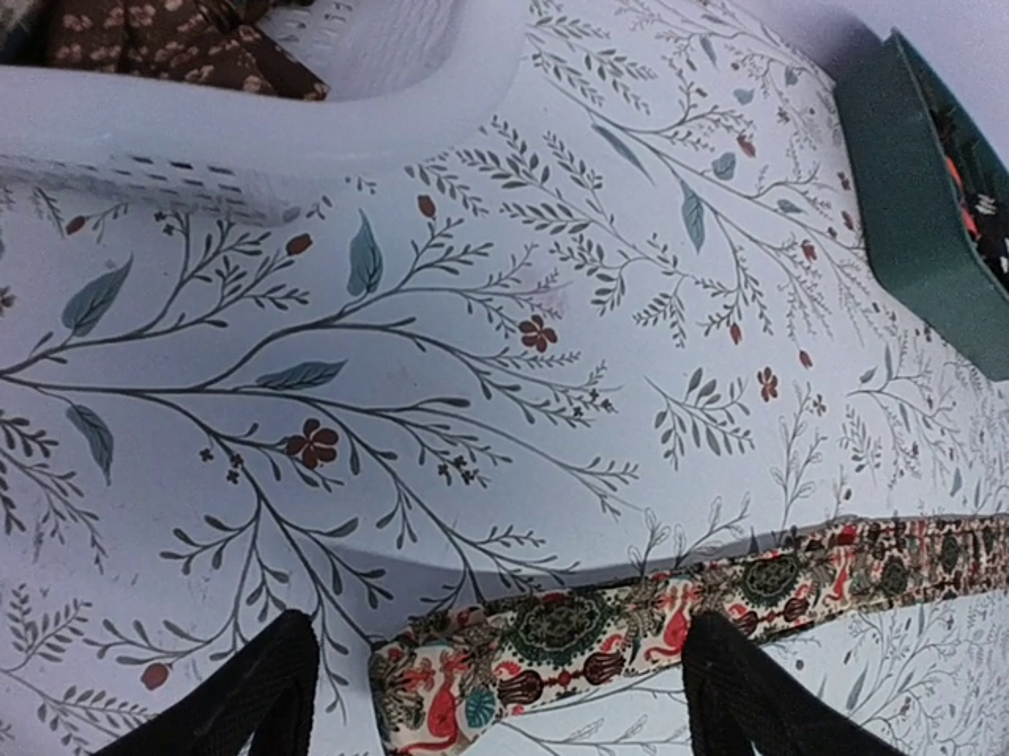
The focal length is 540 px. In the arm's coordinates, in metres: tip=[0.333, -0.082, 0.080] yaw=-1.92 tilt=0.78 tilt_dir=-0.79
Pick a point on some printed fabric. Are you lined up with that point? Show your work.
Printed fabric: at (470, 668)
Where the gripper would land if lowered straight down: (410, 584)
Error right in the picture: about 0.010 m
Error up in the picture: about -0.022 m
Picture right, in the arm's axes = (cos(yaw), sin(yaw)) = (cos(-1.92), sin(-1.92)) = (-0.342, -0.940)
Picture up, in the arm's axes = (-sin(yaw), cos(yaw)) = (0.940, -0.342)
Move = error right * picture right + error up * picture up = 0.010 * (-0.342, -0.940) + (-0.022) * (0.940, -0.342) = (-0.024, -0.002) m
New position = tip + move = (0.333, -0.082) + (-0.024, -0.002) = (0.309, -0.084) m
Length of the move = sqrt((-0.024)^2 + (-0.002)^2) = 0.024 m
Lined up (within 0.02 m)? 0.024 >= 0.02, so no
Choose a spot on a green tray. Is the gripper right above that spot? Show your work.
Green tray: at (923, 255)
Where the gripper would land if lowered straight down: (410, 584)
Error right in the picture: about 0.309 m
Error up in the picture: about 0.163 m
Picture right, in the arm's axes = (cos(yaw), sin(yaw)) = (cos(-1.92), sin(-1.92)) = (-0.342, -0.940)
Picture up, in the arm's axes = (-sin(yaw), cos(yaw)) = (0.940, -0.342)
Move = error right * picture right + error up * picture up = 0.309 * (-0.342, -0.940) + 0.163 * (0.940, -0.342) = (0.048, -0.346) m
New position = tip + move = (0.333, -0.082) + (0.048, -0.346) = (0.381, -0.428) m
Length of the move = sqrt(0.048^2 + (-0.346)^2) = 0.349 m
Lined up (within 0.02 m)? 0.349 >= 0.02, so no
